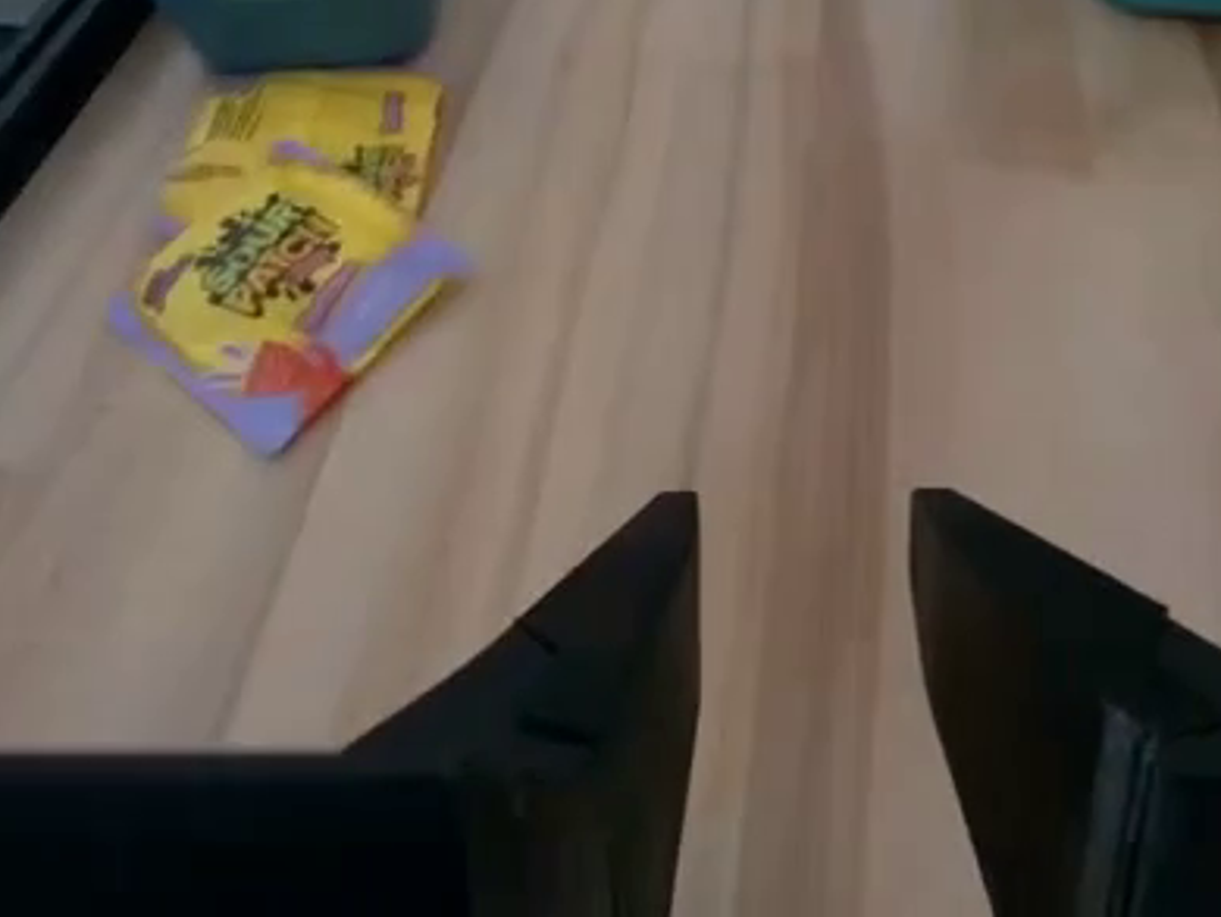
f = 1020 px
Query: Could you tell me the width of the yellow candy packet near column 298, row 273?
Result: 3 inches.
